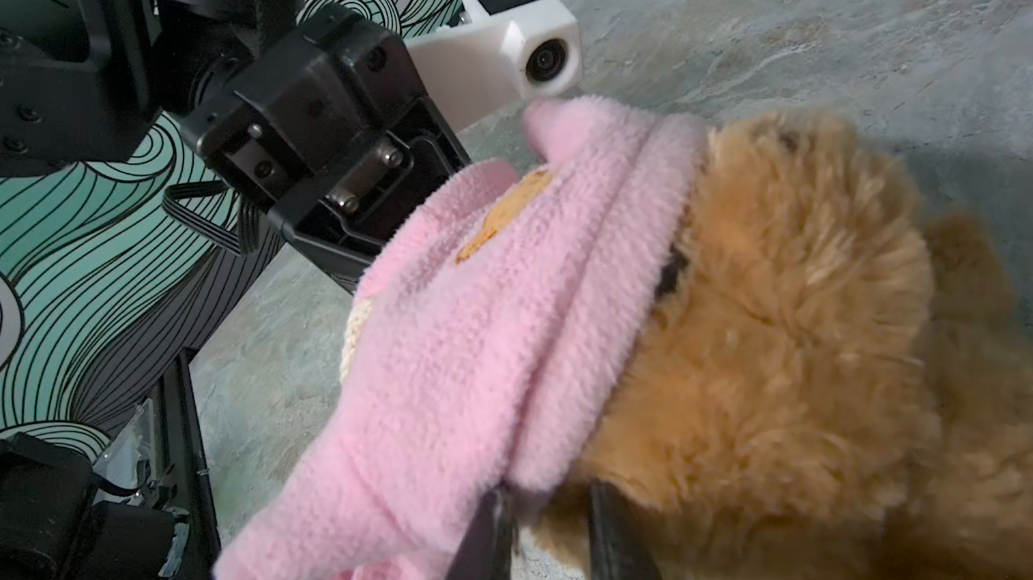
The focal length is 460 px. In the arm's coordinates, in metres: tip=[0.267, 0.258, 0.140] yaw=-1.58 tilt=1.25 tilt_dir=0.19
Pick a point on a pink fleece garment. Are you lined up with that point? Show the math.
Pink fleece garment: at (496, 341)
Going straight down, the gripper lands at: (543, 505)
Gap right in the image ≈ 0.006 m, after correcting for the viewing angle (in raw pixels, the point is left of the landing spot)
Gap up in the image ≈ 0.020 m
Image right, in the arm's axes = (cos(yaw), sin(yaw)) = (cos(-1.58), sin(-1.58)) = (-0.009, -1.000)
Image up, in the arm's axes = (-sin(yaw), cos(yaw)) = (1.000, -0.009)
Move = gap right * image right + gap up * image up = 0.006 * (-0.009, -1.000) + 0.020 * (1.000, -0.009) = (0.020, -0.006) m
Target = tip + move = (0.267, 0.258) + (0.020, -0.006) = (0.287, 0.252) m
Length of the move = sqrt(0.020^2 + (-0.006)^2) = 0.021 m
Lined up (within 0.02 m)? 0.021 >= 0.02, so no
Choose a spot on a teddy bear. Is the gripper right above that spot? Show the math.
Teddy bear: at (696, 319)
Going straight down, the gripper lands at: (543, 505)
Gap right in the image ≈ 0.040 m
Gap up in the image ≈ 0.024 m
Image right, in the arm's axes = (cos(yaw), sin(yaw)) = (cos(-1.58), sin(-1.58)) = (-0.009, -1.000)
Image up, in the arm's axes = (-sin(yaw), cos(yaw)) = (1.000, -0.009)
Move = gap right * image right + gap up * image up = 0.040 * (-0.009, -1.000) + 0.024 * (1.000, -0.009) = (0.024, -0.040) m
Target = tip + move = (0.267, 0.258) + (0.024, -0.040) = (0.291, 0.218) m
Length of the move = sqrt(0.024^2 + (-0.040)^2) = 0.047 m
Lined up (within 0.02 m)? 0.047 >= 0.02, so no
